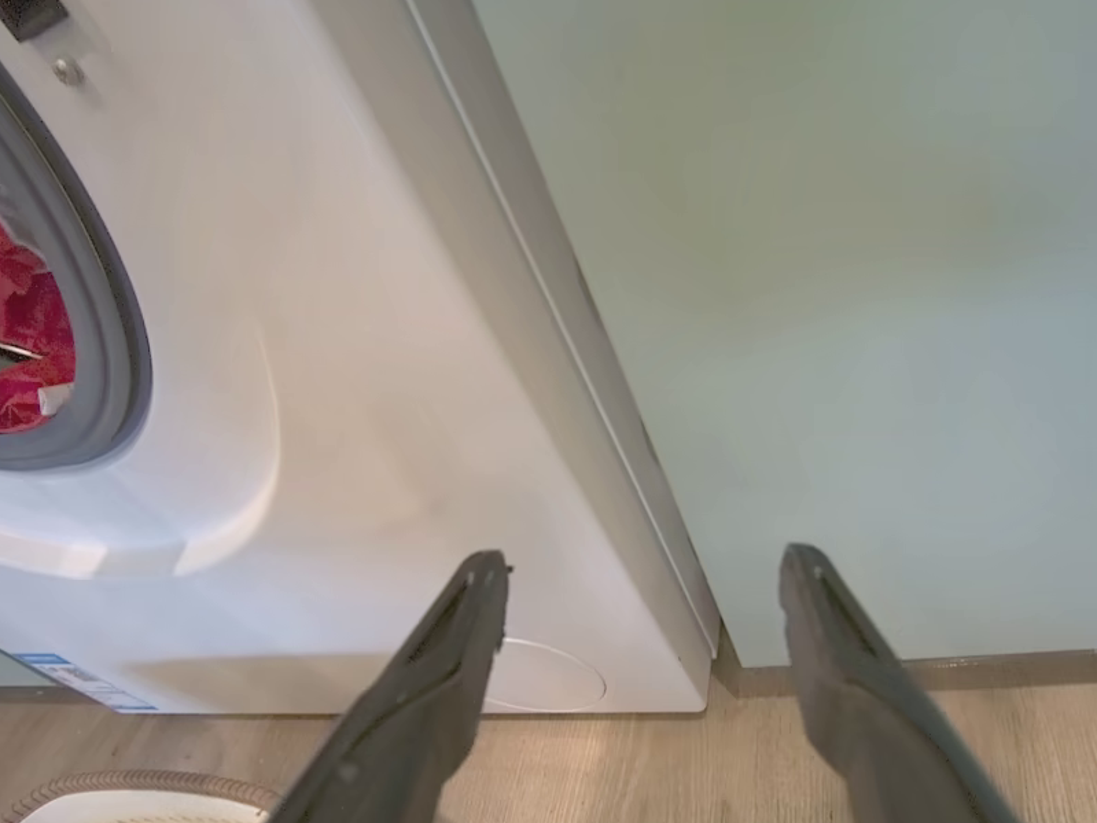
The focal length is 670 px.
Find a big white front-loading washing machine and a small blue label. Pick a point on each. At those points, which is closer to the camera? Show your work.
Big white front-loading washing machine: at (350, 377), depth ~ 25.5 cm
Small blue label: at (84, 678), depth ~ 58.7 cm
Depths: 25.5 < 58.7
Answer: big white front-loading washing machine
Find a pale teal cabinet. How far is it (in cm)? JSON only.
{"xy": [994, 308], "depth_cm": 21.0}
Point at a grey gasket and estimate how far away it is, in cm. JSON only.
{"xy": [120, 362], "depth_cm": 29.3}
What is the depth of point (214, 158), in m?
0.195
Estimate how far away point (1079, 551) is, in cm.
29.1
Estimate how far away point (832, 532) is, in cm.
29.9
